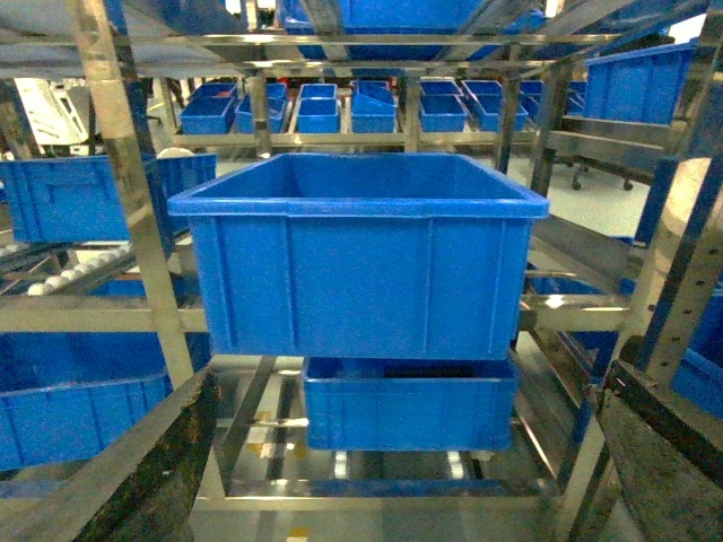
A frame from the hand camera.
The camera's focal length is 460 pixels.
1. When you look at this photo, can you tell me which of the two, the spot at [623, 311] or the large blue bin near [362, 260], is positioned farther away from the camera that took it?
spot at [623, 311]
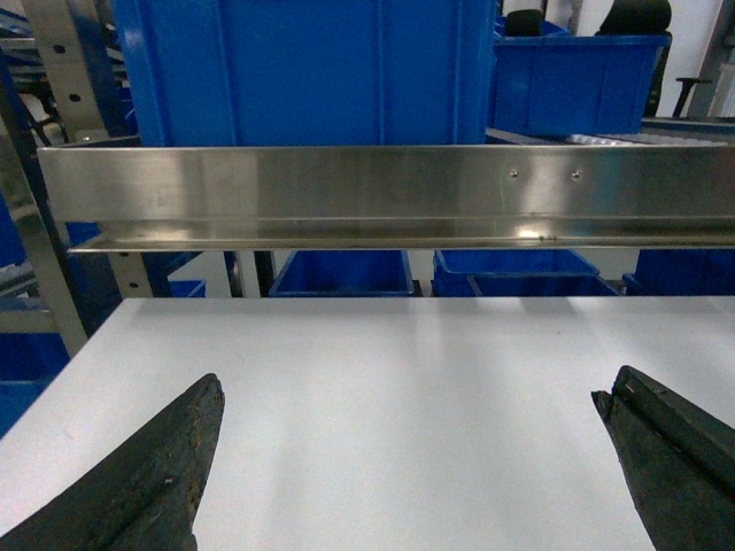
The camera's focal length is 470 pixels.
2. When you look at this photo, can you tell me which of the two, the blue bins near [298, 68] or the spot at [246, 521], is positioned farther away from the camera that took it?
blue bins near [298, 68]
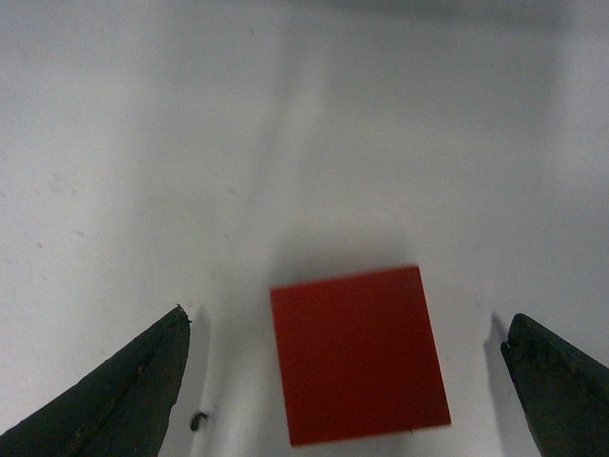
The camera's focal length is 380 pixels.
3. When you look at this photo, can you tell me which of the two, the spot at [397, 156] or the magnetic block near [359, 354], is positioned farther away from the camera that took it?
spot at [397, 156]
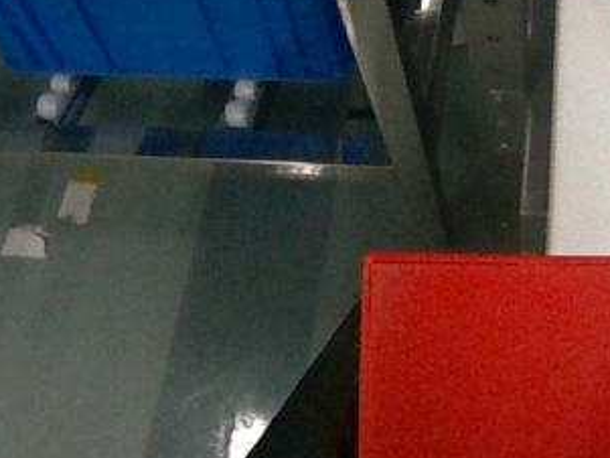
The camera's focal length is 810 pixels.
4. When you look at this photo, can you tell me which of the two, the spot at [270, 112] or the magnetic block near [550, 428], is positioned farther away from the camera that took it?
spot at [270, 112]
